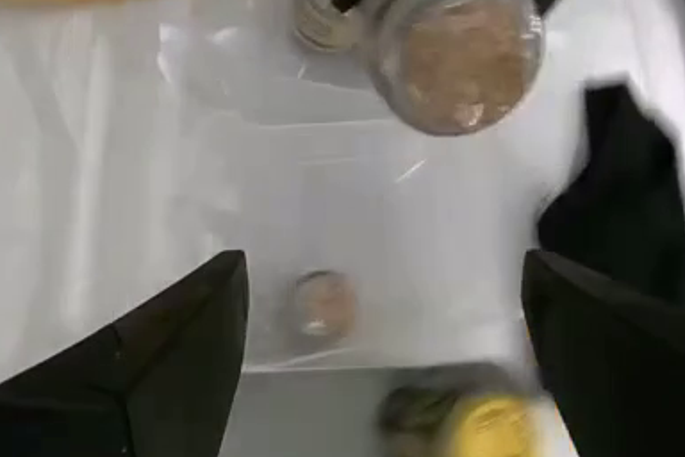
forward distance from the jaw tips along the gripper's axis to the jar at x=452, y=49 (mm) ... 27
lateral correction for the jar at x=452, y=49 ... right
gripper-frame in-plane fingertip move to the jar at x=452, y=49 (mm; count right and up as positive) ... [13, 38]
